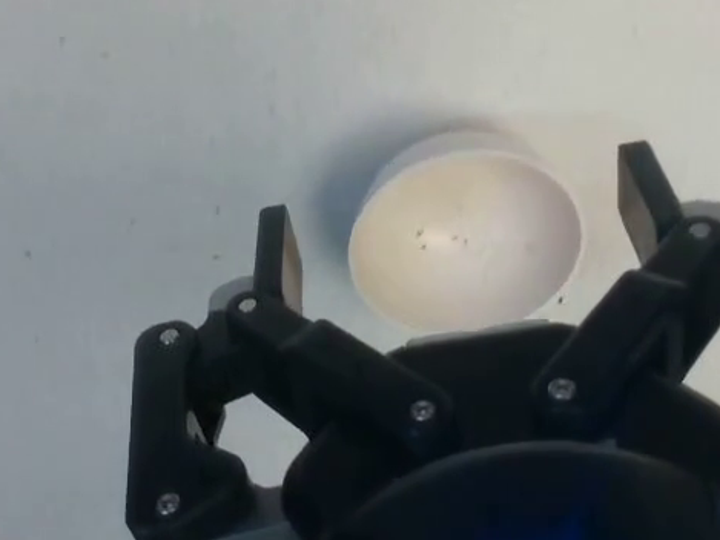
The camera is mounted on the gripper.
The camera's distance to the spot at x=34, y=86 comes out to 47 centimeters.
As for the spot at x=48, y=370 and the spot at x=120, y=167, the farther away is the spot at x=48, y=370.
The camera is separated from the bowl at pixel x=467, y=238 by 53 centimeters.
